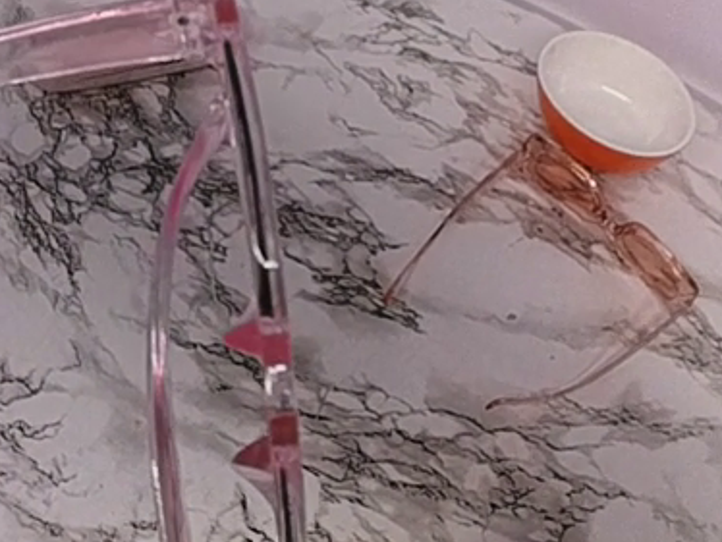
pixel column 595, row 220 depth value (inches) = 16.9
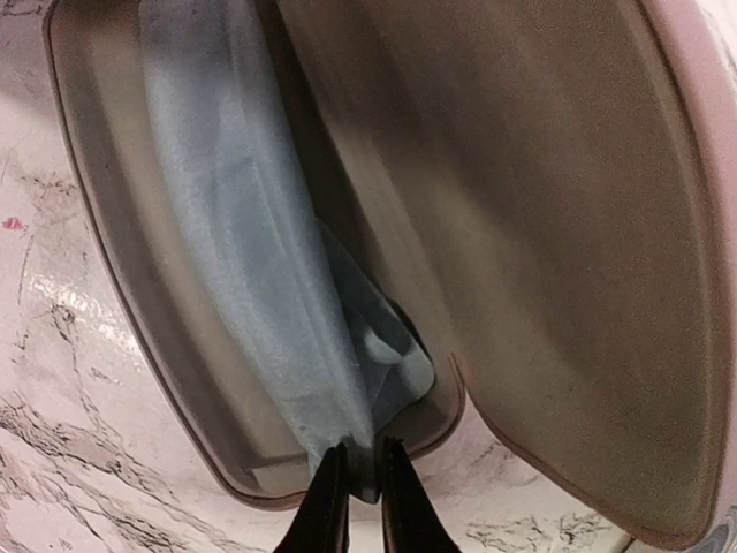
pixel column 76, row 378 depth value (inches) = 3.8
